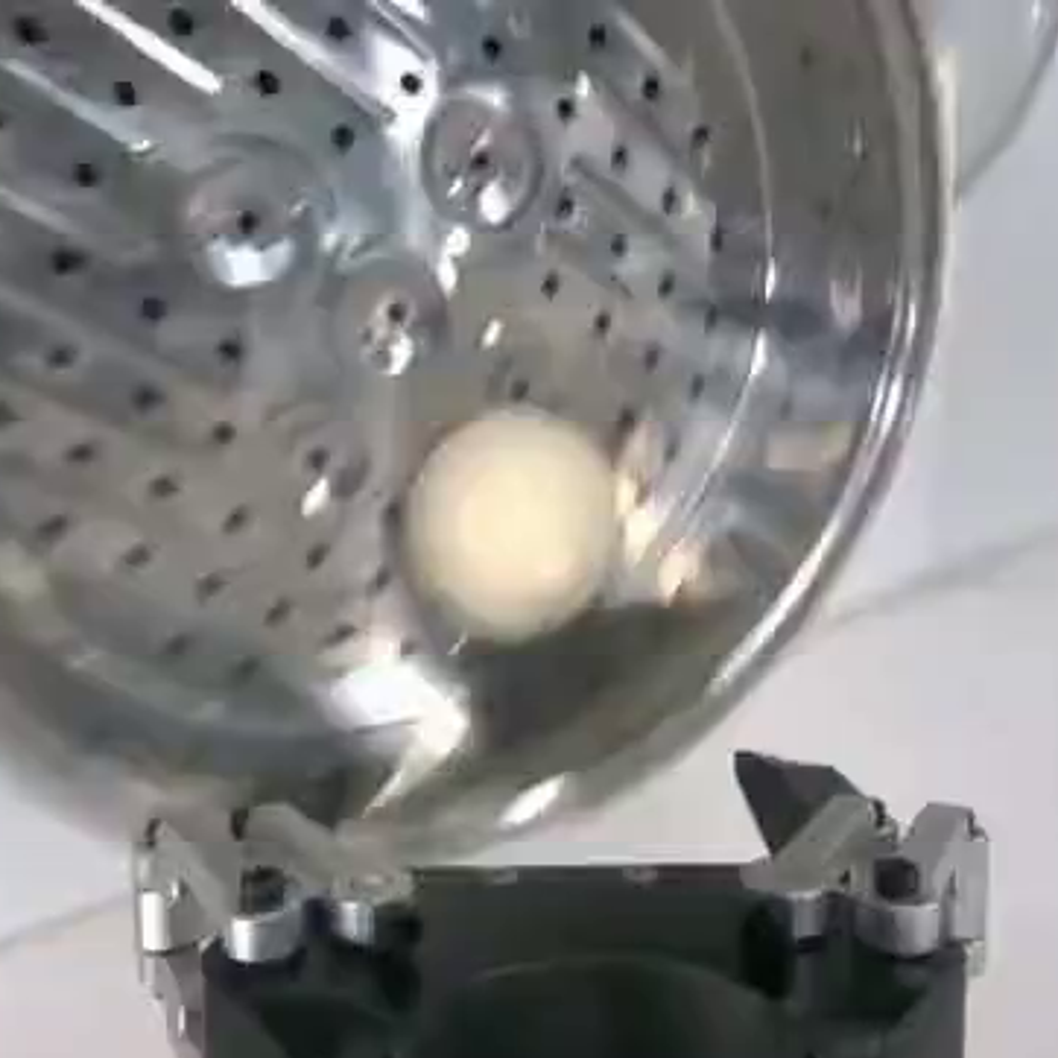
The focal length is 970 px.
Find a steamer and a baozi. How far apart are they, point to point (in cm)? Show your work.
Steamer: at (144, 352), depth ≈ 26.8 cm
Baozi: at (510, 521), depth ≈ 30.7 cm
Offset across the image ≈ 11.1 cm
Depth offset = 30.7 - 26.8 = 3.9 cm
Straight-line distance = √(offset across the image² + depth offset²) = √(11.1² + 3.9²) = 11.8 cm
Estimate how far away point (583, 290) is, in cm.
31.6
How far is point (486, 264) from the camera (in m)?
0.30
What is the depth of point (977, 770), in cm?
50.9
